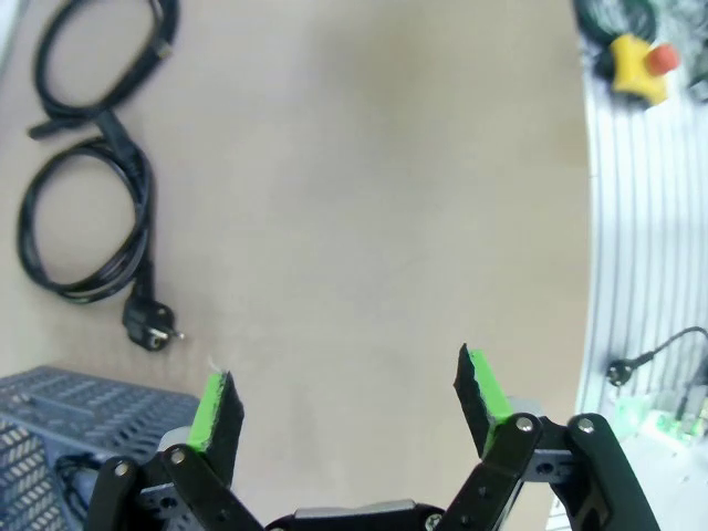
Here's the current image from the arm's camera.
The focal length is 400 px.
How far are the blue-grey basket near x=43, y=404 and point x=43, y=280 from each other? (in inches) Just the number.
4.7
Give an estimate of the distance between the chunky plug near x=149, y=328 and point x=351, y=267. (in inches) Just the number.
6.2
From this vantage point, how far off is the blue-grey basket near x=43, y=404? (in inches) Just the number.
8.5
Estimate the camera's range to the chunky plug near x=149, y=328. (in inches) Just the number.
10.4
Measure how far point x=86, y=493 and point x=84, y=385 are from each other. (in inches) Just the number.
6.0
